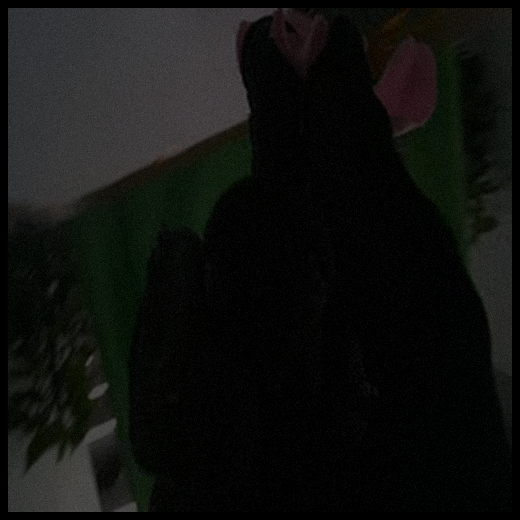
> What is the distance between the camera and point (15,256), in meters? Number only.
2.125
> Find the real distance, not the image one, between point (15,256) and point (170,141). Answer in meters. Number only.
2.691
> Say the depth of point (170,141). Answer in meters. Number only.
0.293
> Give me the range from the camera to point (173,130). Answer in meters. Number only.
0.272
